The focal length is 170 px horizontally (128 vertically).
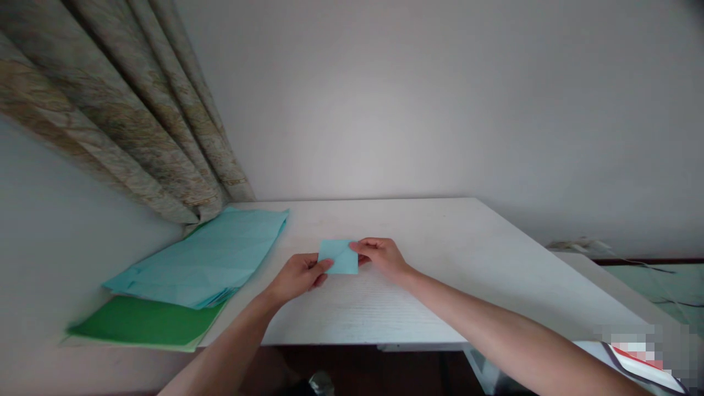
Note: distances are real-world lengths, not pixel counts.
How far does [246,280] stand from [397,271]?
0.286 metres

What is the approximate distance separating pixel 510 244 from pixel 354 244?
1.287ft

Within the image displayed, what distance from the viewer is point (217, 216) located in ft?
1.674

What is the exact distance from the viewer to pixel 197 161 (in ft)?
1.225

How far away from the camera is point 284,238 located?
1.431 ft

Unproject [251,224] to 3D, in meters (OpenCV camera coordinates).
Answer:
(-0.265, 0.117, 0.474)

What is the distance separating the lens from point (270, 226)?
46.5cm

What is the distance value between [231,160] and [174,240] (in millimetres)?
301

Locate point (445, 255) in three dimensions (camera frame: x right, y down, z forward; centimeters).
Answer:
(22.2, 18.8, 38.7)

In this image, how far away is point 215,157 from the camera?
1.474 feet

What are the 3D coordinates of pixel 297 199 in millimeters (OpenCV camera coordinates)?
(-202, 35, 696)

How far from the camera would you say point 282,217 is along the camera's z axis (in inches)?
19.80

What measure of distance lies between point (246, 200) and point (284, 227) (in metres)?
0.255

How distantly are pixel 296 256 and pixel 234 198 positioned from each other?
0.448m

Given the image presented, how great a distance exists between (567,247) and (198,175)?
65.76 inches

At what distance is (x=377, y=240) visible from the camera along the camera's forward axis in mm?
338

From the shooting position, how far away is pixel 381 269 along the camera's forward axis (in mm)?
301

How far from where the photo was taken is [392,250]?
1.035 feet
